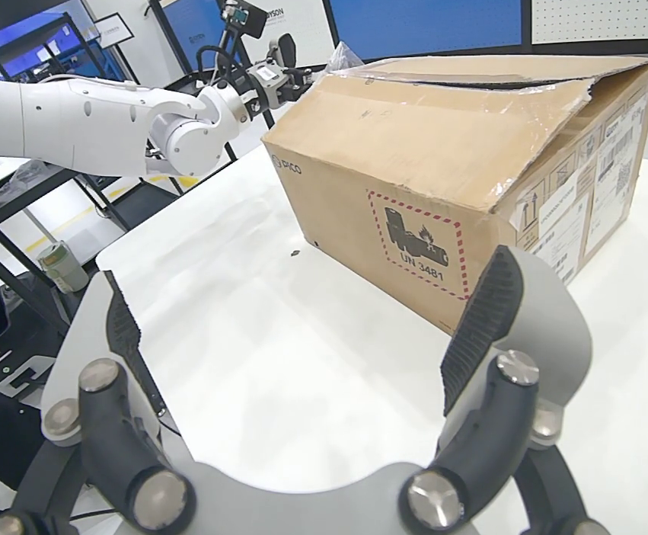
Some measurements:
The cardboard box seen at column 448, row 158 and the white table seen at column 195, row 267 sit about 43.3 cm from each other.
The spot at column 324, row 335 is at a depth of 40.2 cm.
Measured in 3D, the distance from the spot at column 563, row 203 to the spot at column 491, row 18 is 243.4 cm.
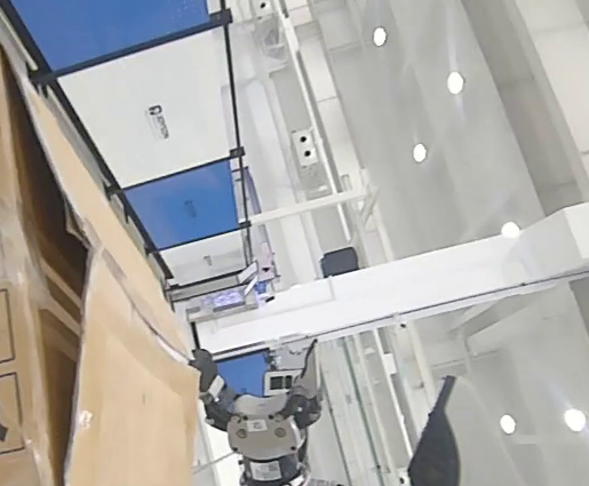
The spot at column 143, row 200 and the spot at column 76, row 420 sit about 449.4 cm from each other.
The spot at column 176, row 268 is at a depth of 604.1 cm.
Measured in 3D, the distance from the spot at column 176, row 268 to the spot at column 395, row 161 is 477.5 cm.
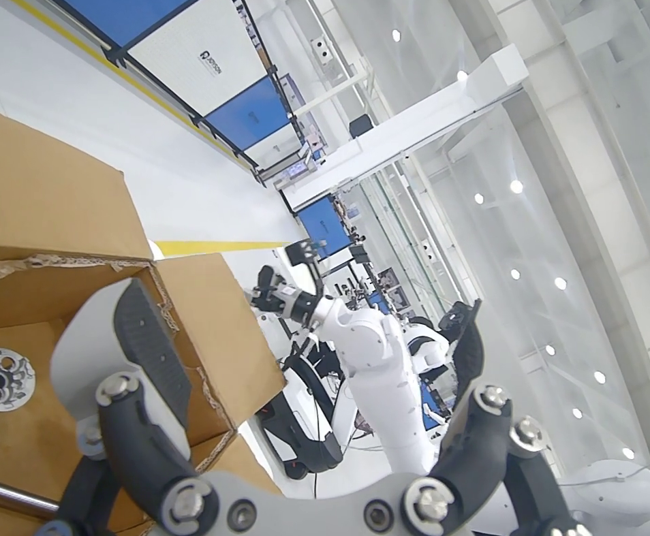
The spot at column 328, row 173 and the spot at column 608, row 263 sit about 643.0 cm from each other.
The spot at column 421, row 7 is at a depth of 722.5 cm.
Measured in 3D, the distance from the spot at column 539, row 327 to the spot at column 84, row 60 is 1015.8 cm.
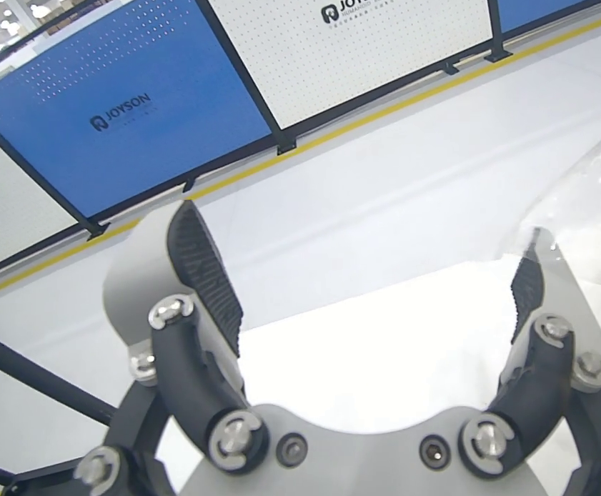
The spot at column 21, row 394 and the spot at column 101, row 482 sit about 200.0 cm from each other.
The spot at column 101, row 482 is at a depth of 7.6 cm.
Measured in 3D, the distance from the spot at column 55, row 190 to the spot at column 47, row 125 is 45.7 cm.
